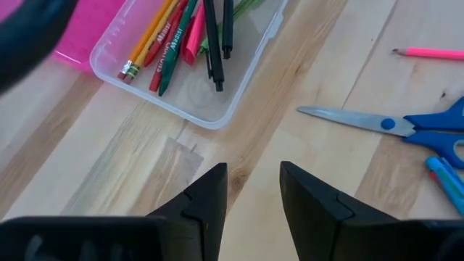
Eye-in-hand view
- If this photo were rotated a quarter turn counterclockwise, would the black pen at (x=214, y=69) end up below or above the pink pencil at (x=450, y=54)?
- below
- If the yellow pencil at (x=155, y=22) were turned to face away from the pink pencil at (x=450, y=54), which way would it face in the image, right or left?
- left
